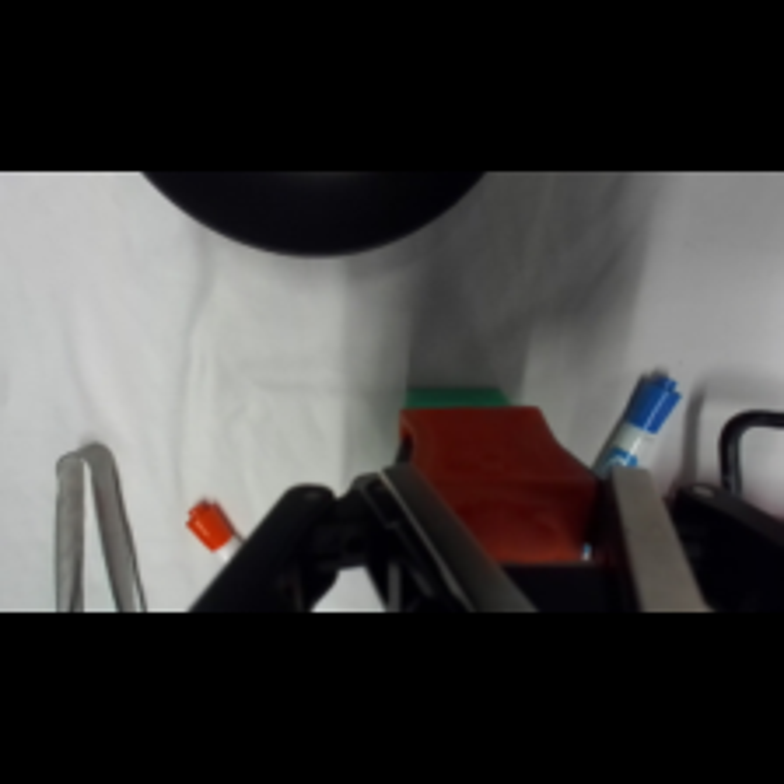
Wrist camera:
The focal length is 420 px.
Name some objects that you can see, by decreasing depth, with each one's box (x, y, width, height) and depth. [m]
metal tongs: [56, 444, 91, 168], 0.271 m
orange marker: [189, 500, 53, 64], 0.267 m
green block: [406, 388, 105, 22], 0.236 m
blue marker: [595, 378, 87, 102], 0.233 m
black bowl: [147, 172, 336, 84], 0.191 m

